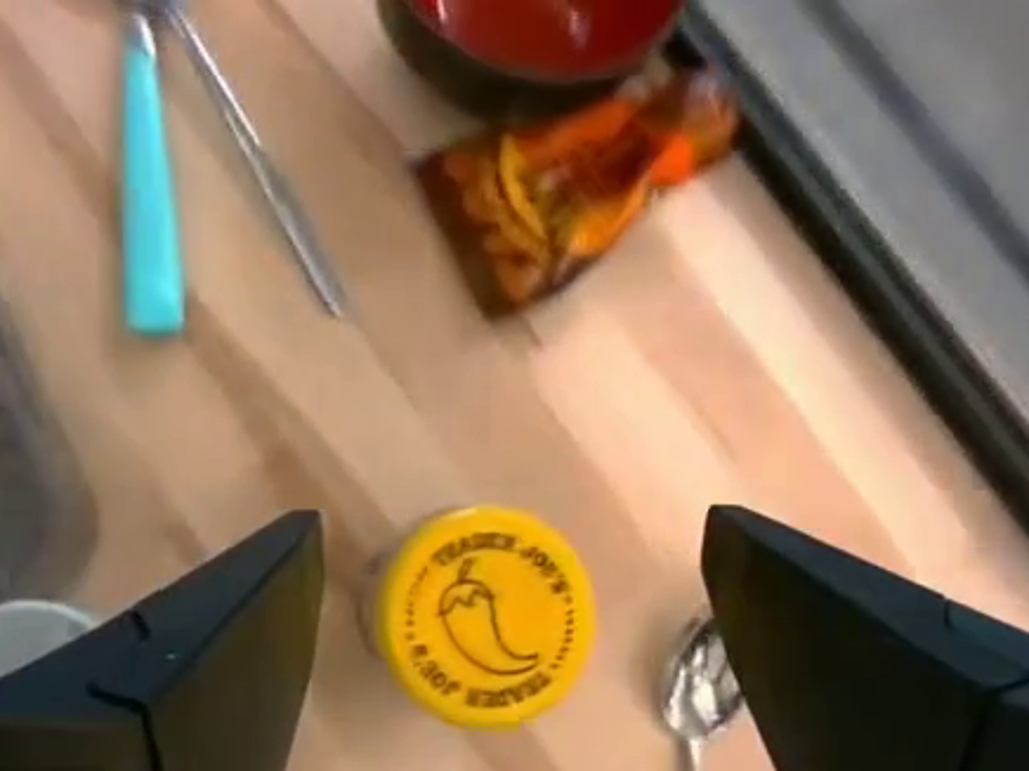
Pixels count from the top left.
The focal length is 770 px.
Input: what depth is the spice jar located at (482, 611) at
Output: Around 0.166 metres.
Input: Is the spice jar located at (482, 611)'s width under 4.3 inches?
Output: yes
